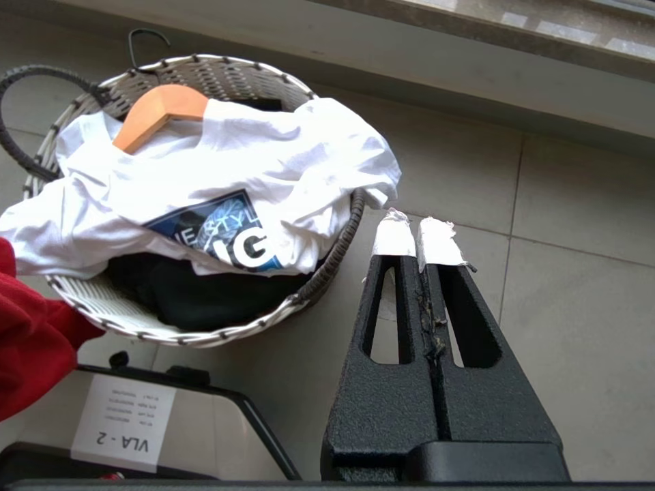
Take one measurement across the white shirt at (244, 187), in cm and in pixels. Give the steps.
Physical size ≈ 39.9 cm
Opposite edges: (42, 190), (396, 185)
Size in the image = √((396 - 42)² + (190 - 185)²) = 354 px
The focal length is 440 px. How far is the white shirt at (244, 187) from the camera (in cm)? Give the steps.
Distance = focal length · physical size / size in the image = 440 · 39.9 / 354 = 49.6 cm
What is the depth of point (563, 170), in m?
0.904
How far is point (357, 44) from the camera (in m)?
0.780
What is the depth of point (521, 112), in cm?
86.9
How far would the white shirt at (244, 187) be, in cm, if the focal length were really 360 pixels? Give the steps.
Distance = focal length · physical size / size in the image = 360 · 39.9 / 354 = 40.6 cm
